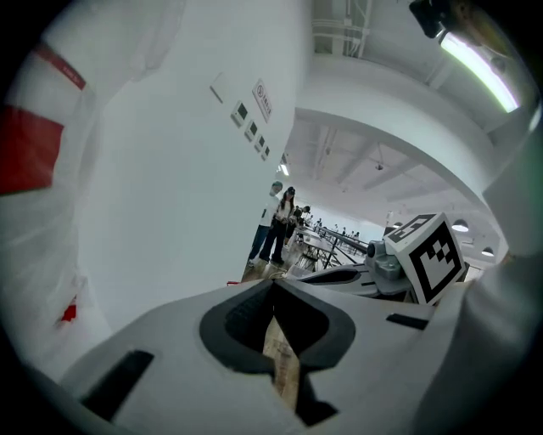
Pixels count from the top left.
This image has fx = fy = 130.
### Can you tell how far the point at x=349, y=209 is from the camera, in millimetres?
About 4550 millimetres.

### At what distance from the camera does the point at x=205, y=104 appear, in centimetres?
About 31.8 centimetres.

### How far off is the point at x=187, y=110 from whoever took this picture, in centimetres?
About 27.5 centimetres.

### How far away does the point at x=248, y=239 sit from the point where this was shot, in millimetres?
About 1118 millimetres.

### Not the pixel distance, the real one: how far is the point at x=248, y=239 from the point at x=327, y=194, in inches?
About 180.3 inches.

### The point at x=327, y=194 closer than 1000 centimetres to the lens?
Yes.

